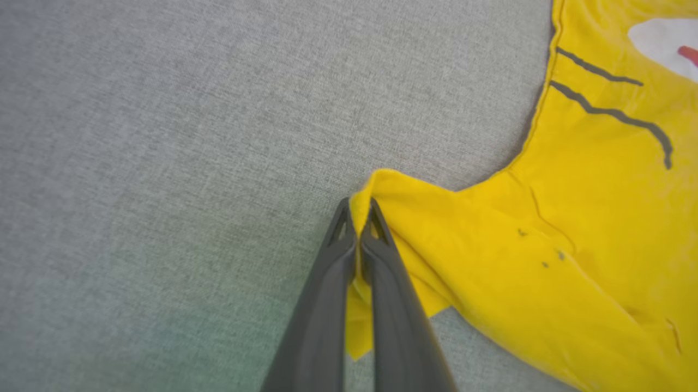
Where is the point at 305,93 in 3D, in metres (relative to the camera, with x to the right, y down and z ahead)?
(-0.020, -0.042, 0.121)

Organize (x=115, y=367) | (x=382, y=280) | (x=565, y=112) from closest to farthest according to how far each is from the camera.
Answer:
1. (x=382, y=280)
2. (x=115, y=367)
3. (x=565, y=112)

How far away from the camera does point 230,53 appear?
12.0 cm

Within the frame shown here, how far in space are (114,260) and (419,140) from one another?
134mm

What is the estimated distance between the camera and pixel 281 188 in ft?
0.36

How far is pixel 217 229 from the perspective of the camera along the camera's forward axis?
104 millimetres

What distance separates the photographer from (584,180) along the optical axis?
13.3cm

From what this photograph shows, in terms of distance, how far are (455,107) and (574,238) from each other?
0.09 meters

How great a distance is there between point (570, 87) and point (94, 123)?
24.1cm

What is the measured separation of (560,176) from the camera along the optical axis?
0.13 m

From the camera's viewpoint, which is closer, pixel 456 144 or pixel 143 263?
pixel 143 263

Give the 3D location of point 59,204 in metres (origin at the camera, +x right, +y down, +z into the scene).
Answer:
(-0.110, 0.007, 0.095)

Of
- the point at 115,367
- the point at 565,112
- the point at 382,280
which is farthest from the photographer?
the point at 565,112

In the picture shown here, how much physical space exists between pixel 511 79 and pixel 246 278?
0.17 metres

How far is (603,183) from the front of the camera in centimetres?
13.4

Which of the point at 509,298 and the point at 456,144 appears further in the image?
the point at 456,144

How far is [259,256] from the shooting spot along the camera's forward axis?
10.5 centimetres

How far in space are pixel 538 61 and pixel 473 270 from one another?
0.14 m

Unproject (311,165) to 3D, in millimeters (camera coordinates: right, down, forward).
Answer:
(-16, -9, 115)

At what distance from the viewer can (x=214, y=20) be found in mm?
122

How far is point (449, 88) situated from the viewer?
0.446 ft

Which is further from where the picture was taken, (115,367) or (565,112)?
(565,112)

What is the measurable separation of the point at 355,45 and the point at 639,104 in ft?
0.57
